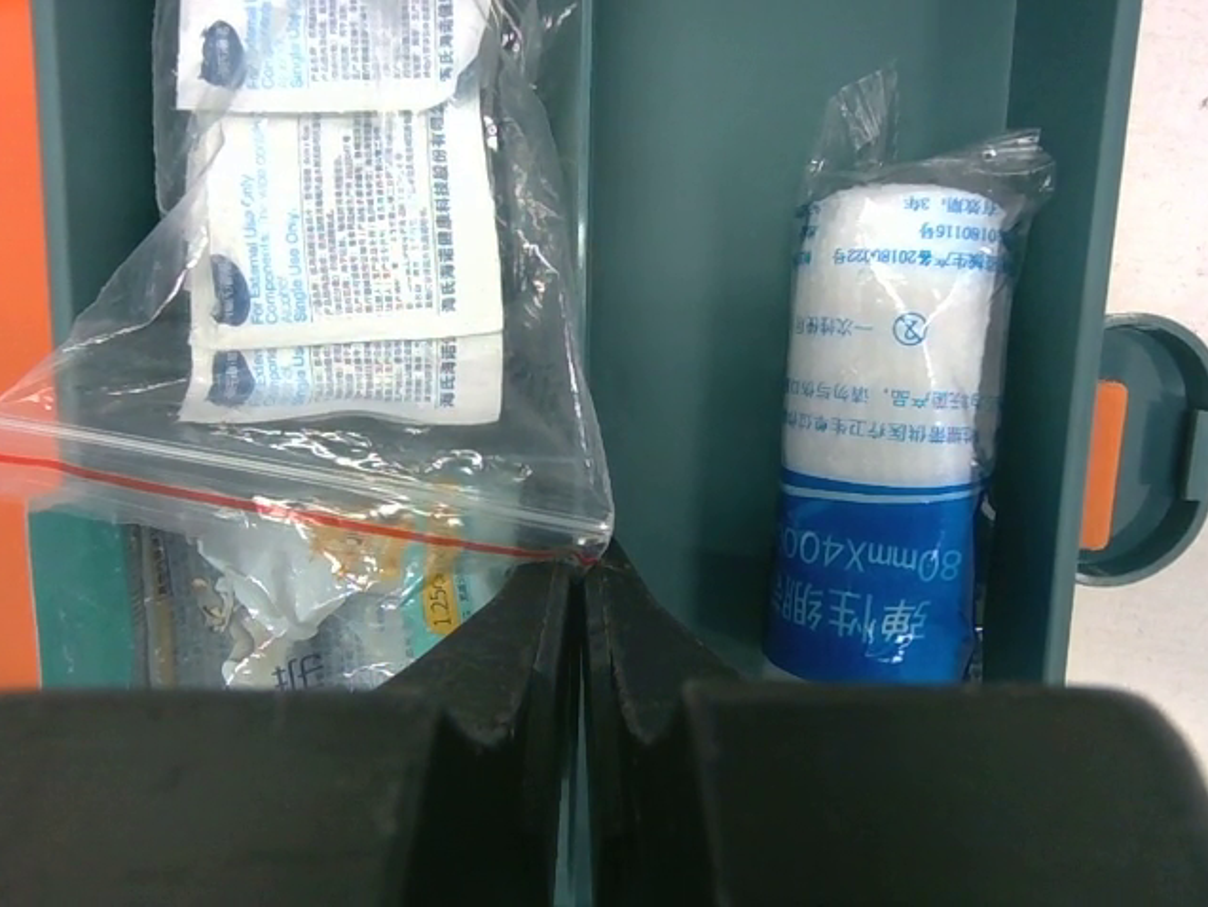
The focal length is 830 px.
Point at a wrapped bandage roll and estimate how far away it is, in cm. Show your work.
Position in the image: (882, 433)
Edges: (787, 369), (999, 402)
Apparent size = √((999 − 787)² + (402 − 369)²) = 215 px
Physical size ≈ 3.2 cm
Depth = focal length × physical size ÷ apparent size = 830 × 3.2 ÷ 215 = 12.4 cm
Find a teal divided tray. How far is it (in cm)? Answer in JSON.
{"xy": [685, 281], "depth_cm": 15.3}
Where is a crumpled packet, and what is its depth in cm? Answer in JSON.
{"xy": [304, 587], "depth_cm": 12.6}
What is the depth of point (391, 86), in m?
0.117
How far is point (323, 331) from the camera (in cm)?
11.9
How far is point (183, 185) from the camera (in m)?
0.121
